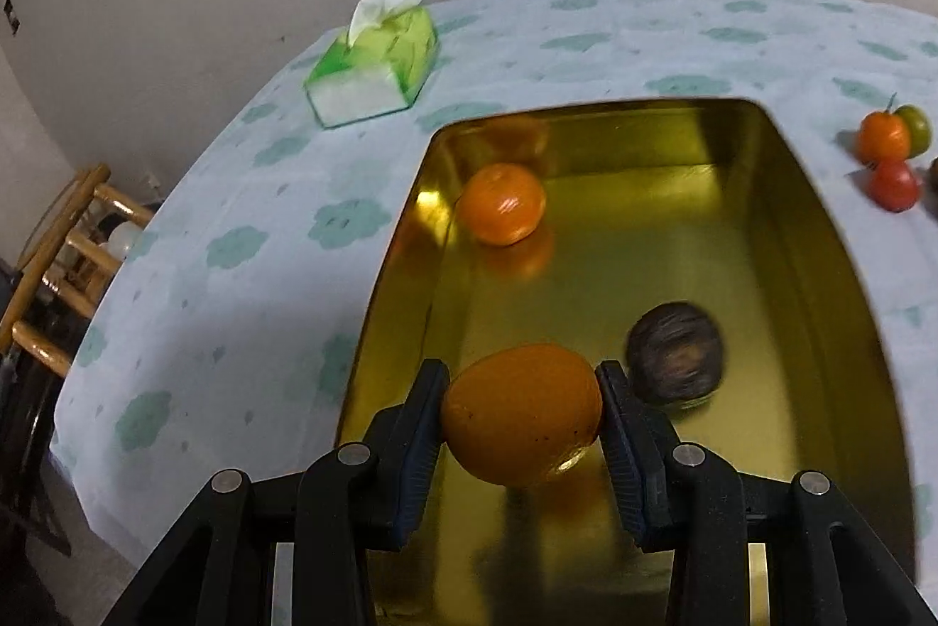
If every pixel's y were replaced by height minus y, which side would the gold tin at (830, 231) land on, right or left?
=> right
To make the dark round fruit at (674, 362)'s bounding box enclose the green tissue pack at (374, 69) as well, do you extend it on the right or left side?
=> left
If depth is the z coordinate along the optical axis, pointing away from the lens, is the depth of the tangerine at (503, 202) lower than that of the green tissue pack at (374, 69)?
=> yes
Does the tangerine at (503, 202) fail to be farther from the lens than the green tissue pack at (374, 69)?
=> yes
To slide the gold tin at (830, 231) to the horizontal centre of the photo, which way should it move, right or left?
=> left
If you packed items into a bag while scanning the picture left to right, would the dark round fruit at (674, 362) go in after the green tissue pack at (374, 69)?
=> yes
